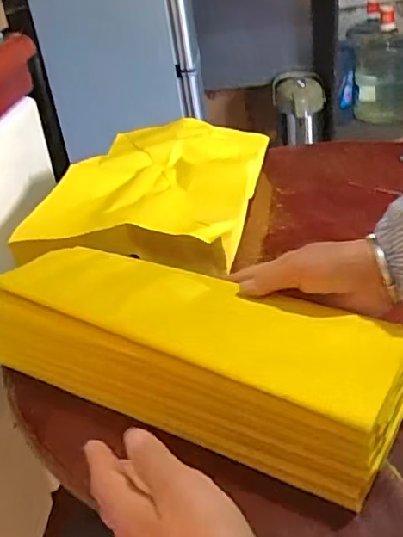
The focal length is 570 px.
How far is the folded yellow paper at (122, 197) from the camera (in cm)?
77.1
